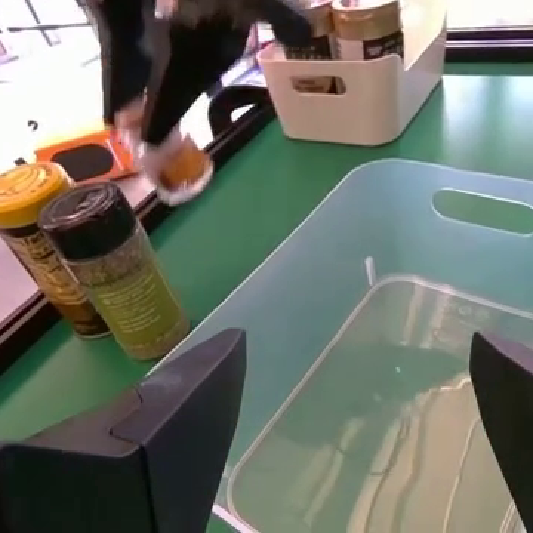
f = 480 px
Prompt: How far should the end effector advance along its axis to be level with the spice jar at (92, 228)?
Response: 13.0 cm

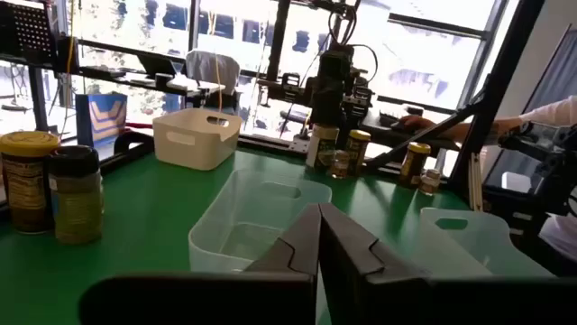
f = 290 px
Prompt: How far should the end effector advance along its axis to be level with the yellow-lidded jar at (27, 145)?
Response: 18.9 cm

